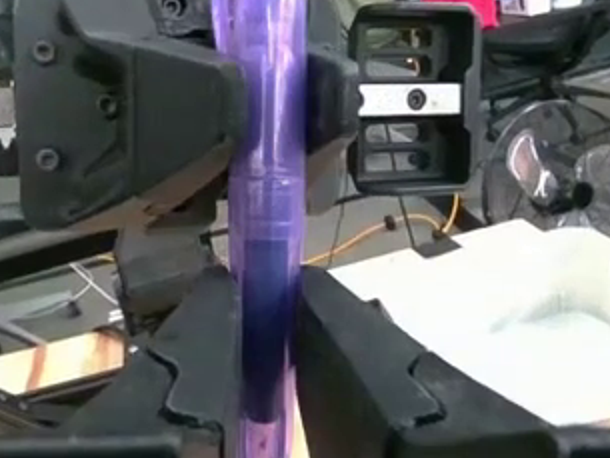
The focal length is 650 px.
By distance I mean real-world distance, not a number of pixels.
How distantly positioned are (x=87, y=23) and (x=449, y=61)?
0.375ft

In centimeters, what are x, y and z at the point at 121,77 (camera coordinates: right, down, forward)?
(-3.6, -3.0, 12.1)

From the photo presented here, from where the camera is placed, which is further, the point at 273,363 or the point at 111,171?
the point at 111,171

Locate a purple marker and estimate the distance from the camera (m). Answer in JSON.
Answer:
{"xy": [257, 123], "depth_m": 0.093}

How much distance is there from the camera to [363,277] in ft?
2.453

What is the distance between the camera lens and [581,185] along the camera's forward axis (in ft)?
6.507

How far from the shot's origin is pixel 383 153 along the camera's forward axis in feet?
0.663

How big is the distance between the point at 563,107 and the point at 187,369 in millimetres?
2259

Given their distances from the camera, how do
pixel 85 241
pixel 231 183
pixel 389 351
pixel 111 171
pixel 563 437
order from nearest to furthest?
pixel 563 437
pixel 389 351
pixel 231 183
pixel 111 171
pixel 85 241

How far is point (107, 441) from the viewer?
0.115 ft

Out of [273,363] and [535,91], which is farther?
[535,91]

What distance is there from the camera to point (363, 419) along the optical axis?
0.227ft

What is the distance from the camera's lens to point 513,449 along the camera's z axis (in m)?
0.044

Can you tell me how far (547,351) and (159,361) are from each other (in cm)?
55.9

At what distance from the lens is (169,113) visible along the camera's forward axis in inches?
4.14

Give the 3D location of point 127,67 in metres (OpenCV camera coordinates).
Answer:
(-0.033, -0.030, 0.114)

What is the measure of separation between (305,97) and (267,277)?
0.027 m

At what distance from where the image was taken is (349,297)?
0.310 ft
